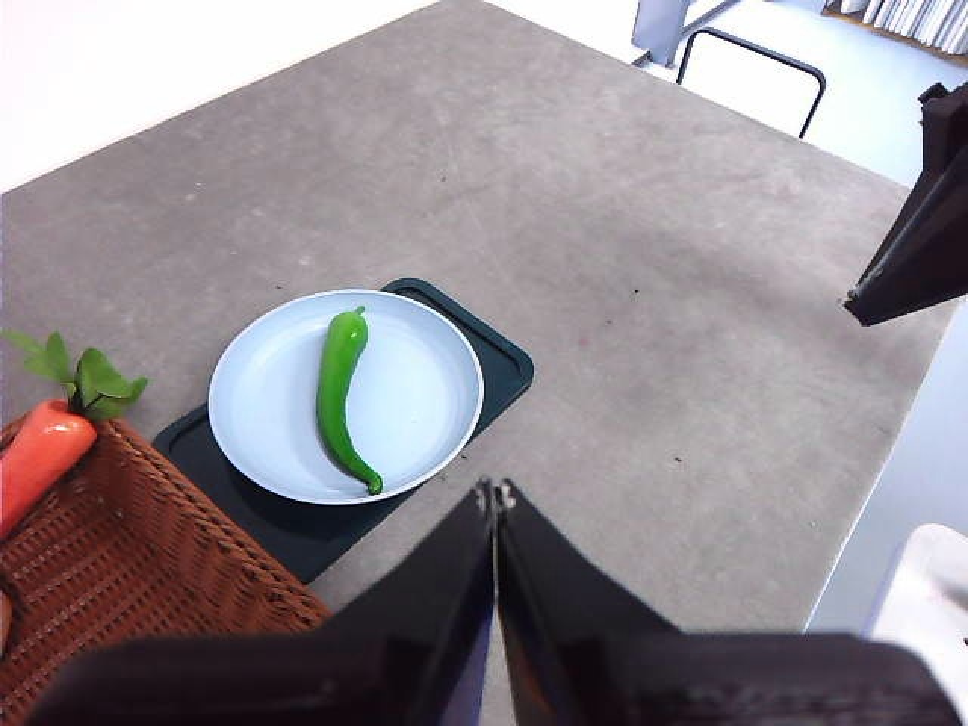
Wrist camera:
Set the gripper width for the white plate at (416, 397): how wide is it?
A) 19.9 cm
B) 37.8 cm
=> A) 19.9 cm
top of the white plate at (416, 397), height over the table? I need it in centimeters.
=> 2.0 cm
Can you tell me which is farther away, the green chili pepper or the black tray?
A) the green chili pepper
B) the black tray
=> A) the green chili pepper
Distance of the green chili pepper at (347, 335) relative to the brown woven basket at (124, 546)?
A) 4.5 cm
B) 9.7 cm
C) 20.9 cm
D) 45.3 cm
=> C) 20.9 cm
